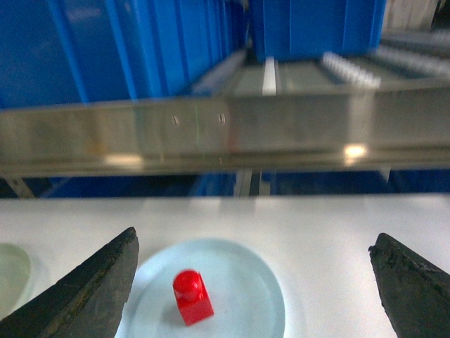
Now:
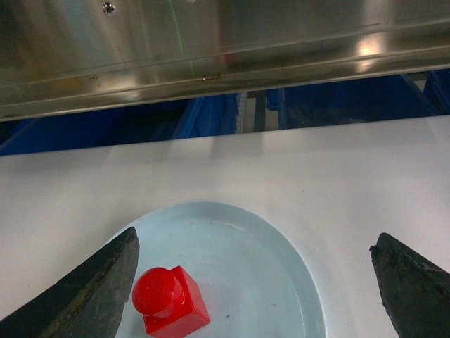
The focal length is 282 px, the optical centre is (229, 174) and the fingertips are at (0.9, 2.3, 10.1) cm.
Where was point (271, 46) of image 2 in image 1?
[269, 146]
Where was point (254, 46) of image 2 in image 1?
[255, 145]
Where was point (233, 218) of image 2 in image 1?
[232, 251]
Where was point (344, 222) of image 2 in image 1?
[308, 259]
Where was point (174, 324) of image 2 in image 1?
[195, 305]
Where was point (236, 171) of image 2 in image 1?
[236, 221]
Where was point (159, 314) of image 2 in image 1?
[187, 297]
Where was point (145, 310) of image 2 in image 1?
[179, 291]
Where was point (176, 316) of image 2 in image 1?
[197, 299]
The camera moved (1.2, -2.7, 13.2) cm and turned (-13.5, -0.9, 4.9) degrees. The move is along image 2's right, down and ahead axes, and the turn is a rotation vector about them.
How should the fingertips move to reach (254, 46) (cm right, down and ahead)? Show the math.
Same point in image 1: (255, 145)
Lens distortion: small, but the shift is too small to rely on once the turn is undone
Estimated depth ≈ 20.6 cm
Right of the camera = (x - centre x) × depth / focal length = (254 - 229) × 20.6 / 282 = 1.8 cm
Down from the camera = (y - centre y) × depth / focal length = (46 - 174) × 20.6 / 282 = -9.4 cm
Offset = (right, down, depth) - fingertips = (1.8, -9.4, 20.6) - (0.9, 2.3, 10.1) = (0.9, -11.7, 10.5) cm
If I closed now, would that point be between the fingertips? no
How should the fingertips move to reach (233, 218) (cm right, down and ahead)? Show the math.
Same point in image 1: (232, 251)
Lens distortion: small
With the camera's turn undone = (232, 251) rotated by (13.5, 0.9, -4.9) degrees = (240, 182)
Shift in y = 182 - 218 = -36 px
Pixels from centre = 182 - 174 = 8 px
Depth = (focal length × move down - pixels from centre × move ahead) / shift = (282 × (-2.7) - 8 × 13.2) / (-36) = (-761.4 - 105.6) / (-36) = -867 / (-36) = 24.1 cm
Right of the camera = (x - centre x) × depth / focal length = (233 - 229) × 24.1 / 282 = 0.3 cm
Down from the camera = (y - centre y) × depth / focal length = (218 - 174) × 24.1 / 282 = 3.8 cm
Offset = (right, down, depth) - fingertips = (0.3, 3.8, 24.1) - (0.9, 2.3, 10.1) = (-0.6, 1.5, 14.0) cm
If I closed now, would that point be between the fingertips? no
